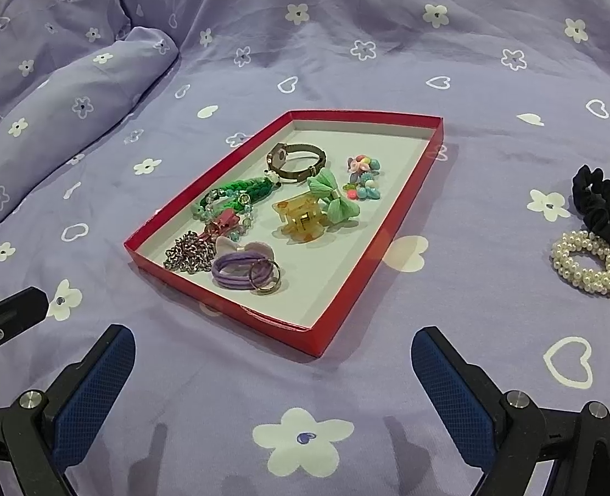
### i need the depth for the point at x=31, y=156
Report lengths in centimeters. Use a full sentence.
The point at x=31, y=156 lies at roughly 45.1 centimeters from the camera.

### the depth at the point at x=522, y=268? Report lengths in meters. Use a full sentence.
The camera is separated from the point at x=522, y=268 by 0.201 meters.

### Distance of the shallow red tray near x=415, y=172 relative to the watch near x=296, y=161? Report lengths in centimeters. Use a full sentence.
A straight line from the watch near x=296, y=161 to the shallow red tray near x=415, y=172 would be 15.6 centimeters long.

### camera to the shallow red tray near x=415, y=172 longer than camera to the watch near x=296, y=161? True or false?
false

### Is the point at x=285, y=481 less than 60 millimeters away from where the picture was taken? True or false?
false

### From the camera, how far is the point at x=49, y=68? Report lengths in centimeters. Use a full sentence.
The camera is separated from the point at x=49, y=68 by 55.6 centimeters.

